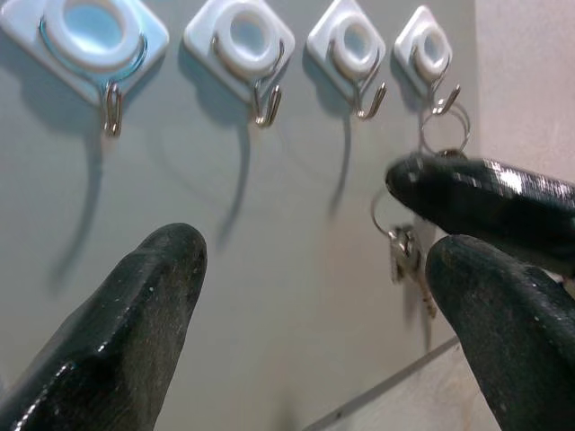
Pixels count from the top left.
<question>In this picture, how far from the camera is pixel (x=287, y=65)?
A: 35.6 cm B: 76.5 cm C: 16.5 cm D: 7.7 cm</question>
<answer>C</answer>
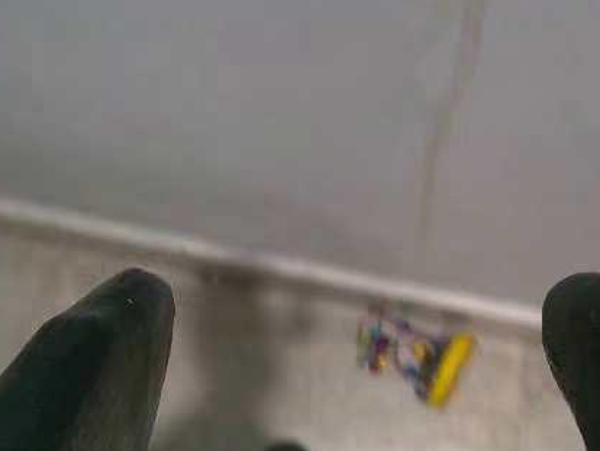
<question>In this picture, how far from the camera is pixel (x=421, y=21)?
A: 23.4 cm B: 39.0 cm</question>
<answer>A</answer>
